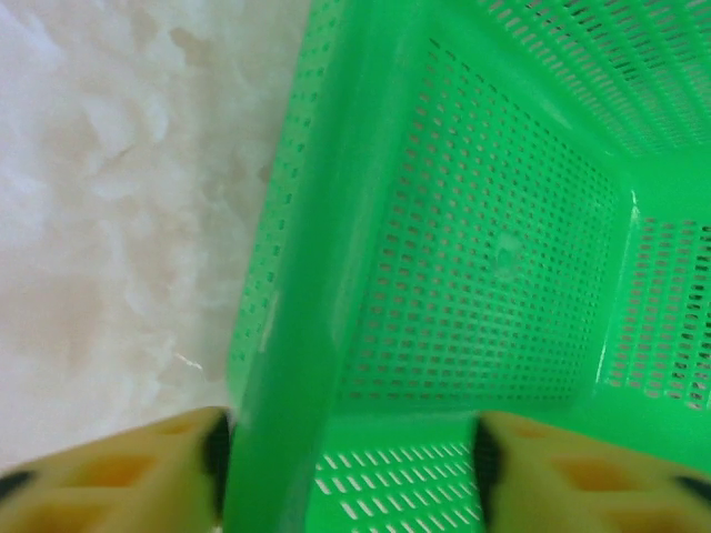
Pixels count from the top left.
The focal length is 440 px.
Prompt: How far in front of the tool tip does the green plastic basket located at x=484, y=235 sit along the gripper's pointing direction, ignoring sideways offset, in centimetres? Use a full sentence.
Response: Only counting the approach direction, the green plastic basket located at x=484, y=235 is forward of the fingertip plane by 14.4 cm.

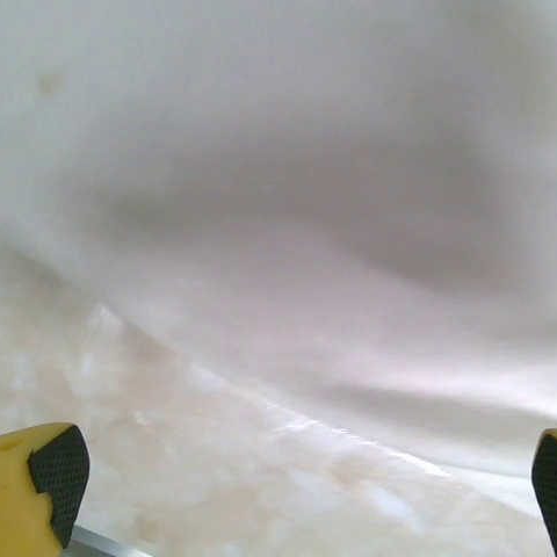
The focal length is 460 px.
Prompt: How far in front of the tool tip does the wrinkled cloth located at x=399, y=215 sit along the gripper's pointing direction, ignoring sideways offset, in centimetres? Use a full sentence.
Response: Only counting the approach direction, the wrinkled cloth located at x=399, y=215 is forward of the fingertip plane by 5.5 cm.

